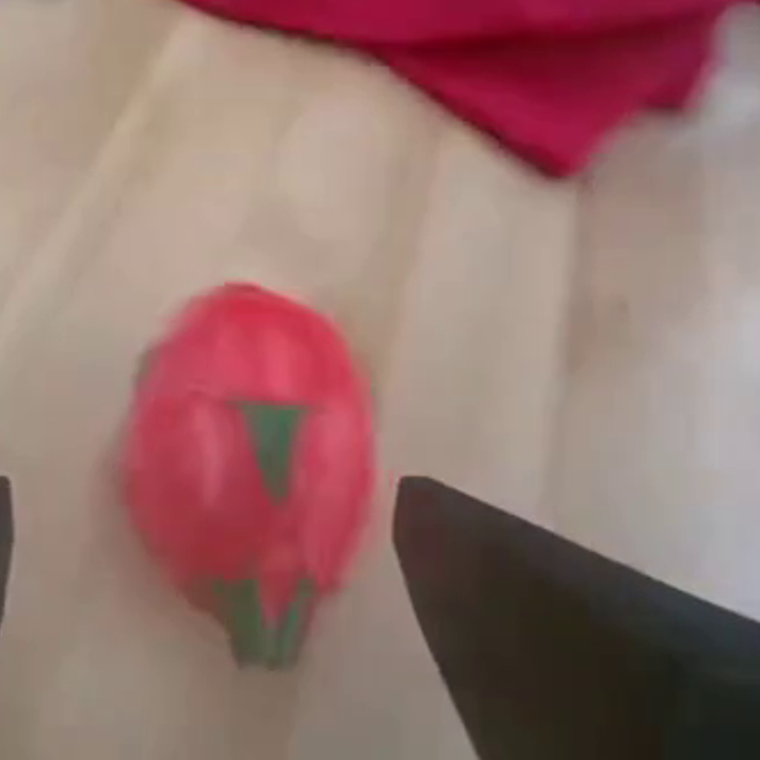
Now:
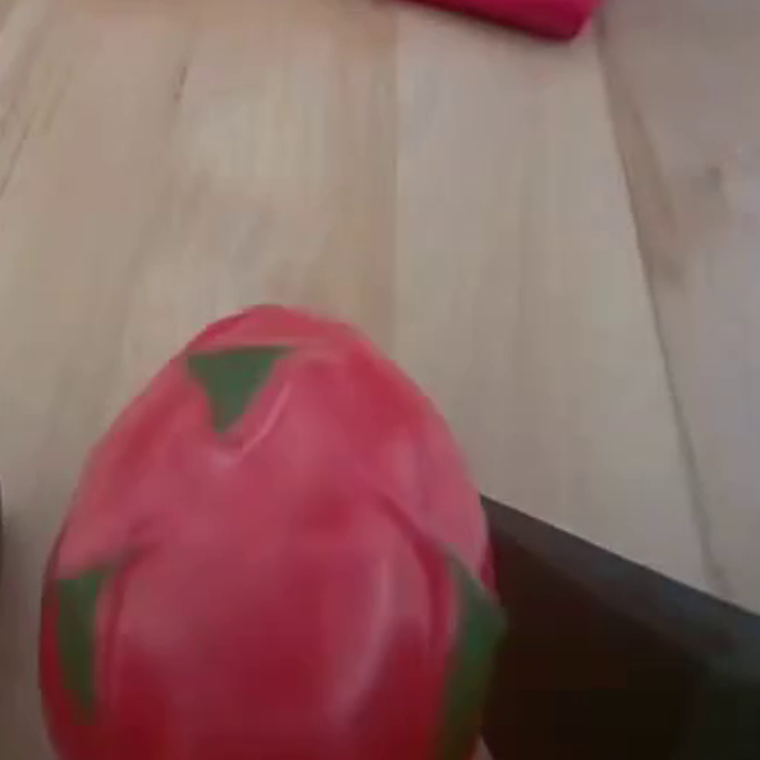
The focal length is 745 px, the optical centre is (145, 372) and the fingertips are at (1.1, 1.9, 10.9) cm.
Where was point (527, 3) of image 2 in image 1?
[541, 146]
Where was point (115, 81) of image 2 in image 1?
[239, 116]
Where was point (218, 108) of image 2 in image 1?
[309, 159]
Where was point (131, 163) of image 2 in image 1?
[240, 182]
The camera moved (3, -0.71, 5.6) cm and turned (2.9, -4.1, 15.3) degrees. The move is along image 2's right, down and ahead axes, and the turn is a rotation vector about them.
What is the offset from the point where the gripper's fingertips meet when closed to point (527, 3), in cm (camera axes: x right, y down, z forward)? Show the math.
Same point in image 1: (541, 146)
Lens distortion: small
With the camera's turn undone = (541, 146) rotated by (-2.9, 4.1, -15.3) degrees = (532, 73)
Parallax in y = 73 - 3 = 70 px
Pixels from centre = 73 - 372 = -299 px
Depth = (focal length * move down - pixels from centre * move ahead) / parallax = (745 * (-0.71) - (-299) * 5.6) / 70 = (-528.95 - (-1674.4)) / 70 = 1145.45 / 70 = 16.4 cm
Right of the camera ≈ 8.6 cm
Down from the camera ≈ -8.3 cm
Offset = (right, down, depth) - fingertips = (8.6, -8.3, 16.4) - (1.1, 1.9, 10.9) = (7.5, -10.2, 5.5) cm
Would closing now pinch that exact spot? no
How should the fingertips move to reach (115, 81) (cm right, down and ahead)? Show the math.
Same point in image 1: (239, 116)
Lens distortion: small
With the camera's turn undone = (239, 116) rotated by (-2.9, 4.1, -15.3) degrees = (225, 133)
Parallax in x = 225 - 115 = 110 px
Pixels from centre = 225 - 145 = 80 px
Depth = (focal length * move right - pixels from centre * move ahead) / parallax = (745 * 3 - 80 * 5.6) / 110 = (2235 - 448) / 110 = 1787 / 110 = 16.2 cm
Right of the camera = (x - centre x) * depth / focal length = (115 - 145) * 16.2 / 745 = -0.7 cm
Down from the camera = (y - centre y) * depth / focal length = (81 - 372) * 16.2 / 745 = -6.3 cm
Offset = (right, down, depth) - fingertips = (-0.7, -6.3, 16.2) - (1.1, 1.9, 10.9) = (-1.8, -8.2, 5.3) cm
Would closing now pinch that exact spot? no
